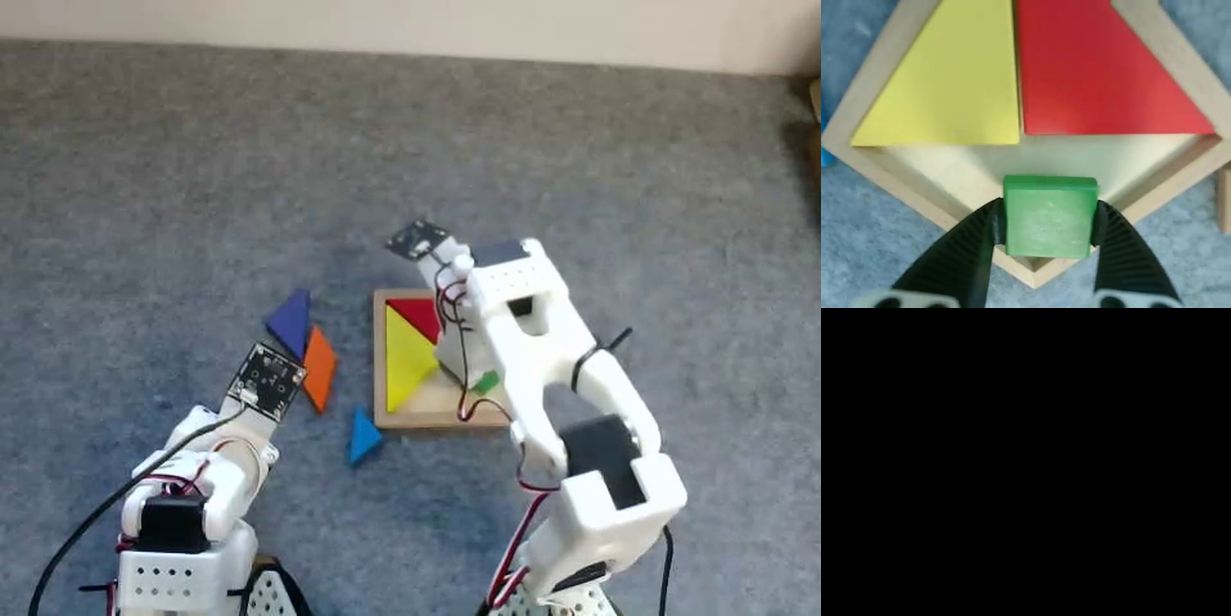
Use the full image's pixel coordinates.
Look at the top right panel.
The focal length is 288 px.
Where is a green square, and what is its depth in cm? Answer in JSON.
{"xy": [1051, 219], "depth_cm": 11.2}
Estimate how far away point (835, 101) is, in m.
0.118
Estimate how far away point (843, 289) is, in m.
0.173
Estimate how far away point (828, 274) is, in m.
0.168
